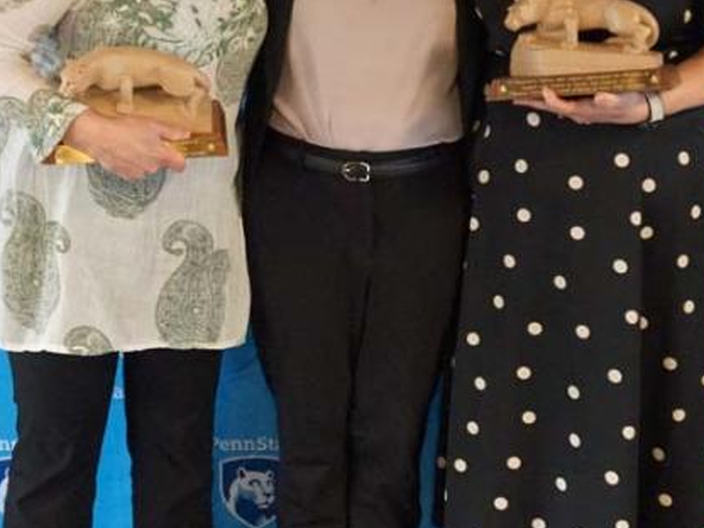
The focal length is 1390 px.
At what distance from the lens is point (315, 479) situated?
2.36m

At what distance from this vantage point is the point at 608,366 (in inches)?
85.0

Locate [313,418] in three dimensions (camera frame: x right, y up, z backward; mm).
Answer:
(-62, -253, -2313)

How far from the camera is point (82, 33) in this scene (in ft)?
6.56

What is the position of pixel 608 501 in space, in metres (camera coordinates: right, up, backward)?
(0.41, -0.37, -2.22)

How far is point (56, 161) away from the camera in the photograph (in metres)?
1.92

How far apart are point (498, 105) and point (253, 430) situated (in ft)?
2.91

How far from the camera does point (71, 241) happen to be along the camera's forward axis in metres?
2.07

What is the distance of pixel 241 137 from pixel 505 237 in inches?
17.7

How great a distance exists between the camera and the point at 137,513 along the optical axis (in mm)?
2308

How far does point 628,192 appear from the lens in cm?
209

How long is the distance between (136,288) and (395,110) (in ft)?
1.56

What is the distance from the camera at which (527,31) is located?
2016 mm

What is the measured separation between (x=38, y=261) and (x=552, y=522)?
3.02 ft

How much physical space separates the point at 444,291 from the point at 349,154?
0.29 meters

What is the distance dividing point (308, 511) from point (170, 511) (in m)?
0.25

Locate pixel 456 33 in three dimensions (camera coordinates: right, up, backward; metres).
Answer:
(0.16, 0.36, -2.13)

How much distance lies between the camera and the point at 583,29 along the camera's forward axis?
2014mm
